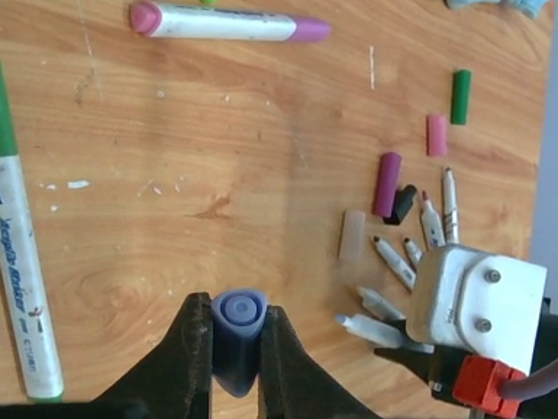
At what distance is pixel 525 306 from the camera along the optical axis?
22.8 centimetres

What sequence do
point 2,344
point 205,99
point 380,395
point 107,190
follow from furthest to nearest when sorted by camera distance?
point 380,395, point 205,99, point 107,190, point 2,344

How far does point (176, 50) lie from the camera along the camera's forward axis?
242 mm

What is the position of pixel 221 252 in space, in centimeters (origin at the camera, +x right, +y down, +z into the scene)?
(-2.8, 2.1, 27.2)

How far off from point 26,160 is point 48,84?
0.028m

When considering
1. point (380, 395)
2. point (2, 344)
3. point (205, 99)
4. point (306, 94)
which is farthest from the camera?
point (380, 395)

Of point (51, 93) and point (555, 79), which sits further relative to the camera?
point (555, 79)

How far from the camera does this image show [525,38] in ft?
1.926

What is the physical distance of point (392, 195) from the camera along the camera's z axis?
379 mm

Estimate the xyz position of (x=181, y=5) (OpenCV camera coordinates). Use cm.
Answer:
(-4.2, -8.6, 24.3)

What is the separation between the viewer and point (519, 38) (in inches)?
22.52

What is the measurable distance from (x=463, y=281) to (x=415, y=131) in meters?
0.209

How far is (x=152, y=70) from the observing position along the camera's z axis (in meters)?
0.234

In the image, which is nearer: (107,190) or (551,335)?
(107,190)

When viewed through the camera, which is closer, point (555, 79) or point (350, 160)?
point (350, 160)

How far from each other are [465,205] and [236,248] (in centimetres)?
29.1

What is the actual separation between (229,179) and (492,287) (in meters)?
0.126

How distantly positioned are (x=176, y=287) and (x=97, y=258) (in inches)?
1.74

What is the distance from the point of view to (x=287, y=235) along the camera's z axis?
0.312 m

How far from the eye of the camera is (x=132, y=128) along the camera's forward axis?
227 millimetres

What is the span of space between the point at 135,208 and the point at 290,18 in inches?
4.94

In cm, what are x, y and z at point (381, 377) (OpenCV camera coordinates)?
(7.4, 12.2, 41.0)

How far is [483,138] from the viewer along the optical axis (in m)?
0.521
